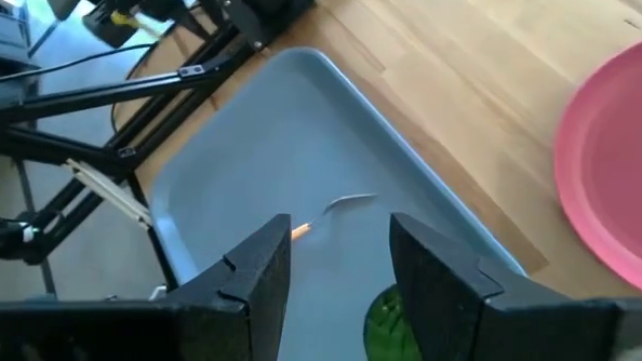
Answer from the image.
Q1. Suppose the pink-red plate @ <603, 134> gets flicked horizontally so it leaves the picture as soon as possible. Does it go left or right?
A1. right

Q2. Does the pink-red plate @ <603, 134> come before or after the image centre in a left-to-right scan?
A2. after

